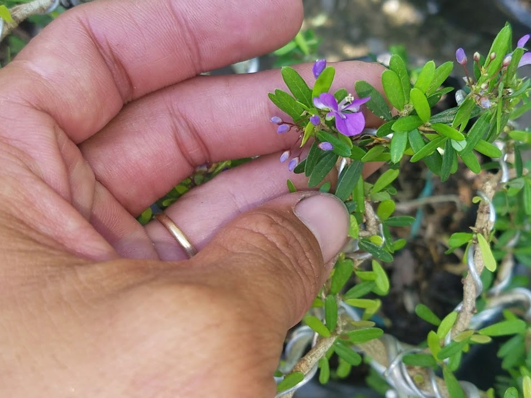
Depth check: is the purple flower @ 343,113 in front of the gold wedding ring from the camera's point of view? Answer yes or no.
yes

Depth check: is the green leaf @ 498,50 in front of pixel 265,115 from the camera's point of view? Answer yes or no.
yes

Depth check: is pixel 232,326 in front of pixel 400,328 from the camera's point of view? Answer yes or no.
yes

